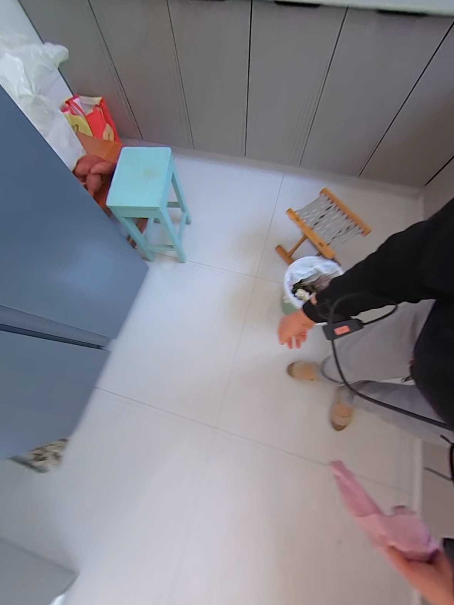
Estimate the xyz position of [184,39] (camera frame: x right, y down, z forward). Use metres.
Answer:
(-0.211, -1.314, 1.080)

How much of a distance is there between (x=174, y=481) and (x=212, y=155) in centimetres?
232.3

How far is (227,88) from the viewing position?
124.2 cm

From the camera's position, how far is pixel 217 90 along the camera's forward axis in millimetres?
1263

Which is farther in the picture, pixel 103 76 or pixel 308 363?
pixel 103 76

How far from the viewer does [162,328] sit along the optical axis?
142.6 centimetres

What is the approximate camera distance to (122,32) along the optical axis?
1.13m

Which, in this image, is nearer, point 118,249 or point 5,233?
point 5,233

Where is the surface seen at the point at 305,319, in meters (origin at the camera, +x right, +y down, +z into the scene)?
(0.172, 0.037, 0.475)

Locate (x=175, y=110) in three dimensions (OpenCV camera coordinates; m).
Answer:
(-0.341, -1.272, 1.435)

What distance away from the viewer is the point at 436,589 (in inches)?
13.22

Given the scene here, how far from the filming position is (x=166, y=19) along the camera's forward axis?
1030 millimetres

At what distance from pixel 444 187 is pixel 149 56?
68.34 inches

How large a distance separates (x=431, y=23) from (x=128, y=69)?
1463 mm

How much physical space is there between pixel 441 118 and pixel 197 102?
1.33 meters

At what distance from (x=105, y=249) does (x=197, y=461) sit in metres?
1.54

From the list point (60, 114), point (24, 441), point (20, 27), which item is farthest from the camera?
point (20, 27)

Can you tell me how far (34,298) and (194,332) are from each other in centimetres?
87.1

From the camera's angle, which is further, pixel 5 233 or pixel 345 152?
pixel 345 152

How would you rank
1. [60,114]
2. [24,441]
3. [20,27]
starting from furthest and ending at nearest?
[20,27]
[24,441]
[60,114]

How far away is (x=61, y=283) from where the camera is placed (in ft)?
3.94

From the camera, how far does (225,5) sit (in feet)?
3.06

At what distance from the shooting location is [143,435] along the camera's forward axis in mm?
1503
